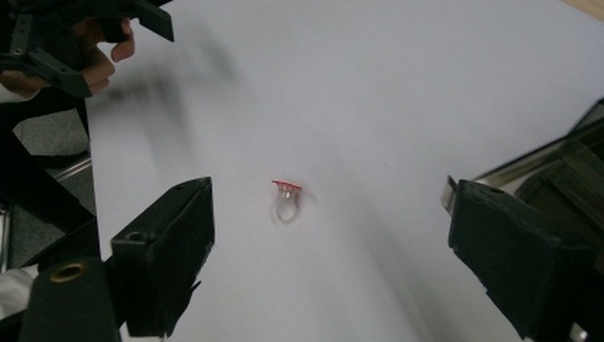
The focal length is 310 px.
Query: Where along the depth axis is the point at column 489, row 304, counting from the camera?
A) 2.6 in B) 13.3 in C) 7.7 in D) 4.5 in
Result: C) 7.7 in
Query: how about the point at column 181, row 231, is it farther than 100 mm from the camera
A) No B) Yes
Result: A) No
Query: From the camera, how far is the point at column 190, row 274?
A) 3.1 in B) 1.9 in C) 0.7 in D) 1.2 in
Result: A) 3.1 in
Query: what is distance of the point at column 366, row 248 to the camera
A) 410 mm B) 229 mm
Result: B) 229 mm
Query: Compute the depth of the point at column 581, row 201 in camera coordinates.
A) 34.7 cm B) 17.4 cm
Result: B) 17.4 cm
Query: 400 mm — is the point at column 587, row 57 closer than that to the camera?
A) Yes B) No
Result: A) Yes
